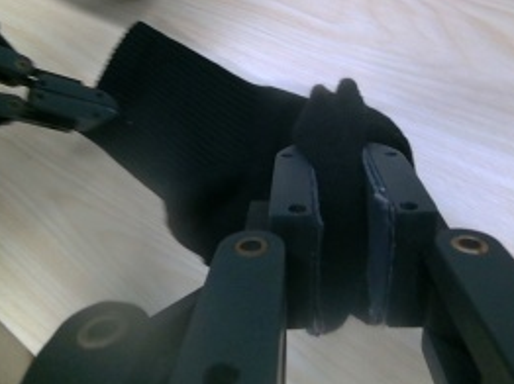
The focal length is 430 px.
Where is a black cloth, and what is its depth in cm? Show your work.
Pixel: (203, 128)
Opposite edges: (198, 252), (287, 93)
Span in the image = √((287 − 198)² + (252 − 93)²) = 182 px
Real span ≈ 9.2 cm
Depth = focal length × real span ÷ span in the image = 430 × 9.2 ÷ 182 = 21.7 cm
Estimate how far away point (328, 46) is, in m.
0.227
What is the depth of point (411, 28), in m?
0.217
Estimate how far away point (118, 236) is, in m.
0.230
